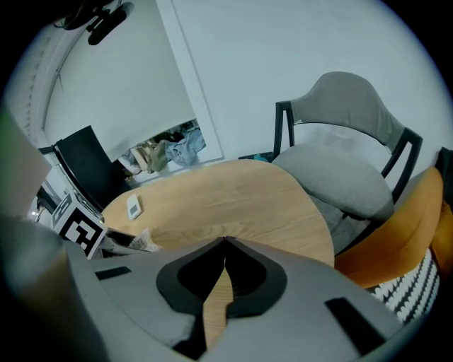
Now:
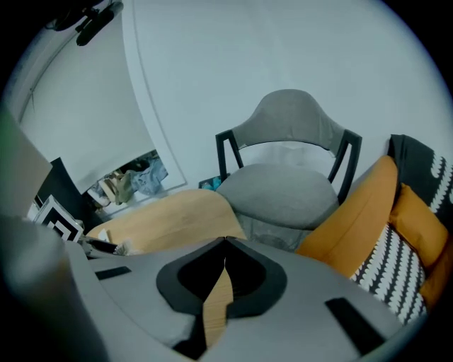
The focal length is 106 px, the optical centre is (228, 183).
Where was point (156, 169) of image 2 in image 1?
[193, 140]
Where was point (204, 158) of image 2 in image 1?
[246, 132]
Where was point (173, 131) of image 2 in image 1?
[217, 99]
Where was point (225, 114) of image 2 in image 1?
[275, 88]
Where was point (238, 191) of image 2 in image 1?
[300, 167]
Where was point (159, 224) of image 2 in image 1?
[206, 192]
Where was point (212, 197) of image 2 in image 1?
[271, 169]
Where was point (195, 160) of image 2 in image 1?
[236, 133]
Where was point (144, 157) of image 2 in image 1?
[179, 129]
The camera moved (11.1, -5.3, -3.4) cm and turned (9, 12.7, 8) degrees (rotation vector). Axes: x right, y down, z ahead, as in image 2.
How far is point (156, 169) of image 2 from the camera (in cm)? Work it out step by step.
Match in image 1: (193, 140)
Lens distortion: too large to triangulate
Depth ≈ 82.5 cm
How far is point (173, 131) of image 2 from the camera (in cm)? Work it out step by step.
Match in image 1: (217, 99)
Lens distortion: too large to triangulate
Depth ≈ 65.7 cm
